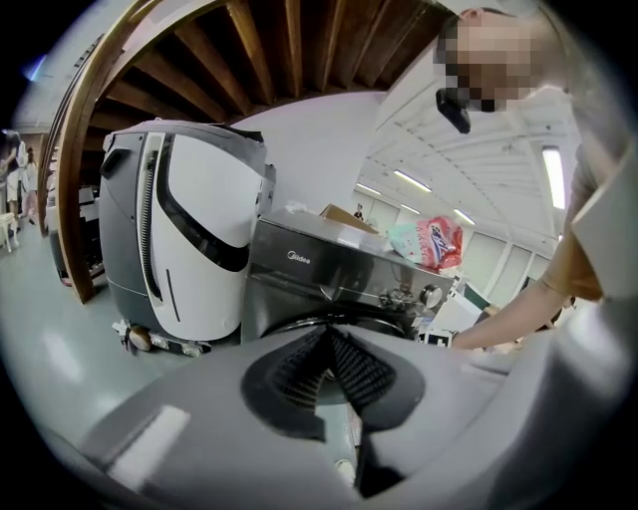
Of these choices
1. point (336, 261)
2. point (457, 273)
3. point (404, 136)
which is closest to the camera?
point (336, 261)

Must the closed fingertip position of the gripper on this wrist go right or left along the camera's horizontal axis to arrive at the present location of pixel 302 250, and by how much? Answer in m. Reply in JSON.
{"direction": "left", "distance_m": 0.048}

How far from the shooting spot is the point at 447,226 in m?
0.413

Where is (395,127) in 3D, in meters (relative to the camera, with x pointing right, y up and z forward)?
(1.180, 2.059, 1.877)

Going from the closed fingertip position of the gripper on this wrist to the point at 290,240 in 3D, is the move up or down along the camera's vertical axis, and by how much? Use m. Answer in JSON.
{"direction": "up", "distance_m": 0.077}

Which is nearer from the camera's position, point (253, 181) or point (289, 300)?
point (289, 300)

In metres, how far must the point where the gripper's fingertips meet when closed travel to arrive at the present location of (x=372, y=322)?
0.287

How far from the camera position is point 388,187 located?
16.355 ft

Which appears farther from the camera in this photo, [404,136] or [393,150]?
[393,150]

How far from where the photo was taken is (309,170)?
1.477 metres

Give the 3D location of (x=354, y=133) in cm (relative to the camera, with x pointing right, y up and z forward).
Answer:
(35.1, 132.8, 139.7)

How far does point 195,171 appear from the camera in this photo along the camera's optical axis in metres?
0.317

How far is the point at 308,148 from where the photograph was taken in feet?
4.532

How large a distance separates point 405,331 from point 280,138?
1.809m

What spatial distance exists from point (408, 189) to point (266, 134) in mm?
4770

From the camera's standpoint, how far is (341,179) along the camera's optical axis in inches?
63.07

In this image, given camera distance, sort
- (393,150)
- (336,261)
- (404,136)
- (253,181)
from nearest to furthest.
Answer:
(336,261)
(253,181)
(404,136)
(393,150)

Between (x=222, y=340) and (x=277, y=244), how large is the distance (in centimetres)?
62.1

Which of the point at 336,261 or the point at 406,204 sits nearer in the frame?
the point at 336,261

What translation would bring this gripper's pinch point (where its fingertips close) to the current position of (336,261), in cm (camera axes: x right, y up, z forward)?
(2.0, 3.6, 19.1)

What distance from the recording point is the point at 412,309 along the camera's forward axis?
0.369m

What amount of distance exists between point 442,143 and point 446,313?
2.880m

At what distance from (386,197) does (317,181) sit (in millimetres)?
5243

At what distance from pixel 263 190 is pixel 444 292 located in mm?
1216

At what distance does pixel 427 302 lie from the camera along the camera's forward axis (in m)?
0.351

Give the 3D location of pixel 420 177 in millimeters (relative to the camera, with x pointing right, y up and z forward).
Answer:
(2503, 1936, 3231)

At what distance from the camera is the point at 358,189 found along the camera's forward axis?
18.970 feet
